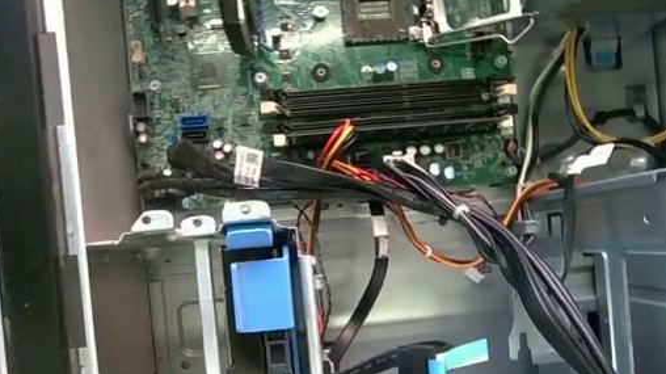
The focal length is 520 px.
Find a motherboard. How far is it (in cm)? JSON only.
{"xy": [272, 34], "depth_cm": 32.3}
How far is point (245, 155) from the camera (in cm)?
25.4
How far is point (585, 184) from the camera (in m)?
0.261
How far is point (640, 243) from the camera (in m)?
0.229
